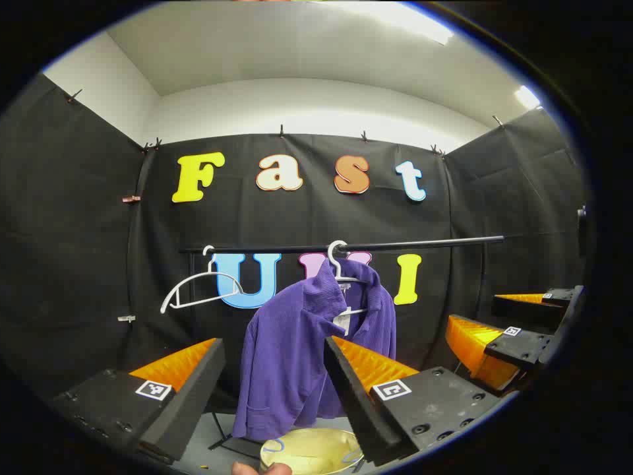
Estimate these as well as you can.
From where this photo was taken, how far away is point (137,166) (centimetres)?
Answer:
81.2 centimetres
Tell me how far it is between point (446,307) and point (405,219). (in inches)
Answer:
25.9 inches
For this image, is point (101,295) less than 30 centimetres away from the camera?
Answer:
no
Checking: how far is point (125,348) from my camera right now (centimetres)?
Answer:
56.6 centimetres
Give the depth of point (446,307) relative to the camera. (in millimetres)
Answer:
1032 millimetres
